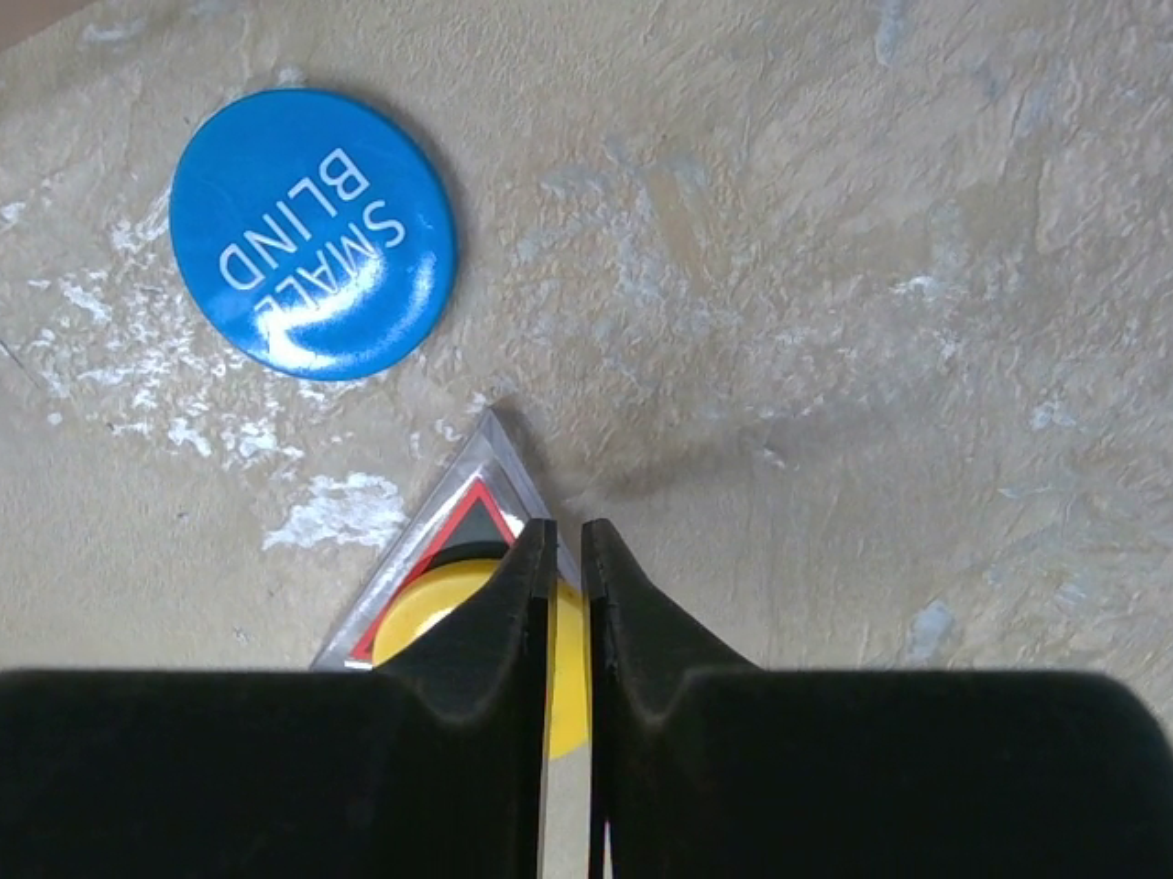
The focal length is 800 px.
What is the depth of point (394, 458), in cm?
16.0
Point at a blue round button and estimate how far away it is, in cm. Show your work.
Pixel: (312, 224)
Opposite edges: (313, 90), (313, 378)
Size in pixels = 378 - 90 = 288 px
Actual size ≈ 4.9 cm
Depth = focal length × actual size / size in pixels = 800 × 4.9 / 288 = 13.6 cm
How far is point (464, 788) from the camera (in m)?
0.051
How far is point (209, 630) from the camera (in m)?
0.181
